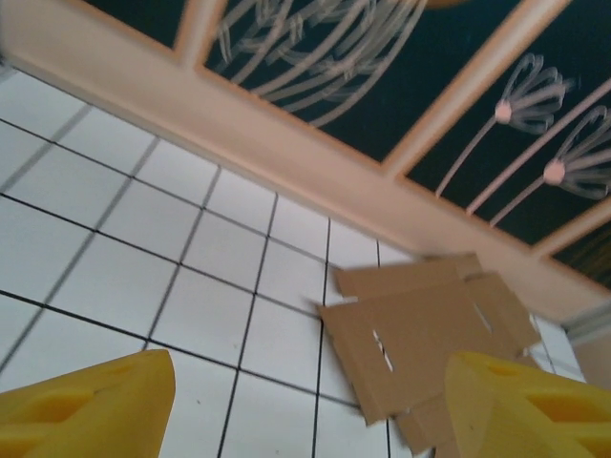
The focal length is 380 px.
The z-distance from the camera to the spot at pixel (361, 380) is 477 millimeters.
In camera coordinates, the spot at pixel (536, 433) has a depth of 60 millimeters.
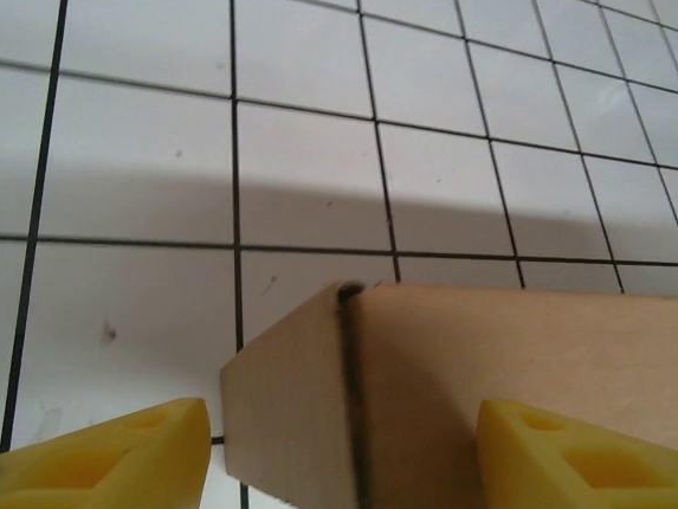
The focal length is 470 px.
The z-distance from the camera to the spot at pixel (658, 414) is 117 millimeters.
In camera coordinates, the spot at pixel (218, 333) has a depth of 242 millimeters.
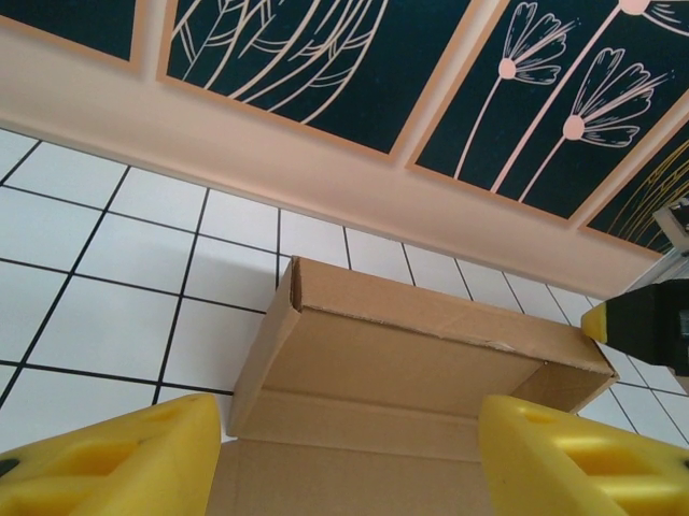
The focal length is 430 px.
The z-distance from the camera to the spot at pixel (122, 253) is 435 millimeters.
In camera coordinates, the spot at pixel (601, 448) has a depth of 72 millimeters.
